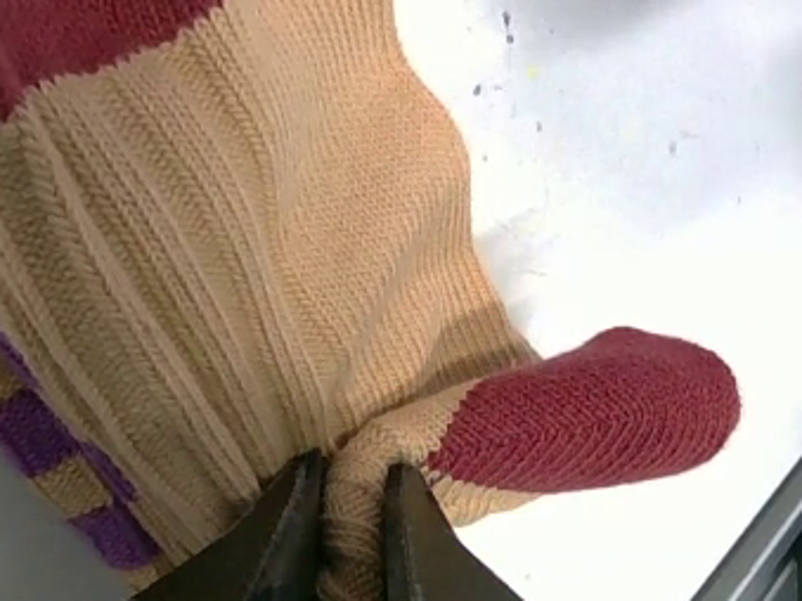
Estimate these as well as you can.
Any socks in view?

yes

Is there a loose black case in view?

no

